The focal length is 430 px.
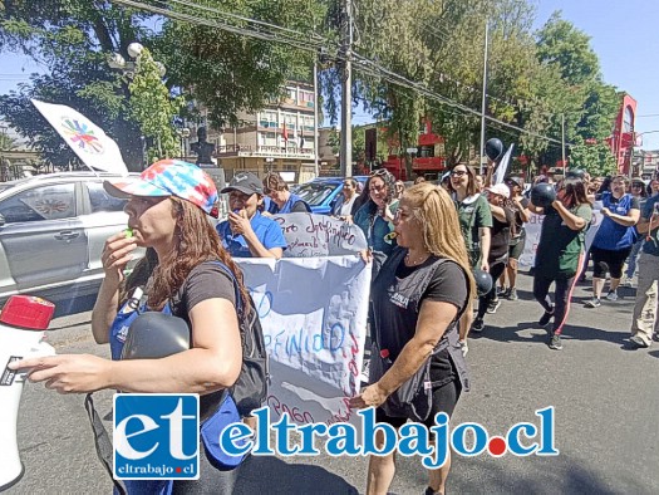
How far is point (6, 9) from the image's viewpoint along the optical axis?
1610 cm

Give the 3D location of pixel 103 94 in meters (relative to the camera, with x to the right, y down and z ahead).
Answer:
(-7.96, -5.39, 15.76)

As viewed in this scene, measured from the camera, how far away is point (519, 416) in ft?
10.6

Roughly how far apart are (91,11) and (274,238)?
1755 centimetres

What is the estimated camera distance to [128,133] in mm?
17164

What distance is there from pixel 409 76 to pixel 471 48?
4.61 metres

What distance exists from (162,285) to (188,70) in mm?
18829

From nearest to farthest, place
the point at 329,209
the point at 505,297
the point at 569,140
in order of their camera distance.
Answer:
the point at 505,297, the point at 329,209, the point at 569,140

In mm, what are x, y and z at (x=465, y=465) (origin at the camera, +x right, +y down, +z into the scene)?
(848, 1359, 2663)

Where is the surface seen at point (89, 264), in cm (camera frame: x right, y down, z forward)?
(-301, 21, 563)

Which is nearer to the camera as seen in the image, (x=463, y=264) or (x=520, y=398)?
(x=463, y=264)

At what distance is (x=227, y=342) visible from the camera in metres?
1.16

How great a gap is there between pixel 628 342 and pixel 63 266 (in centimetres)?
656

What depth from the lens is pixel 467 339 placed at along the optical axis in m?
4.77

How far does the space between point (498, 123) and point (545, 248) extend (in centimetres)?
2665

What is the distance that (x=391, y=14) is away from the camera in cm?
2078

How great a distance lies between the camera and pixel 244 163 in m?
46.0

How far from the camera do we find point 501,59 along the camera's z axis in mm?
26646

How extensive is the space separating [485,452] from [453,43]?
85.6ft

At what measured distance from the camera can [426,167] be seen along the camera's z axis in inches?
1717

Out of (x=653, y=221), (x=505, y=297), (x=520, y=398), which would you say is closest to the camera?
(x=520, y=398)

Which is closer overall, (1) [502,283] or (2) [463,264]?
(2) [463,264]
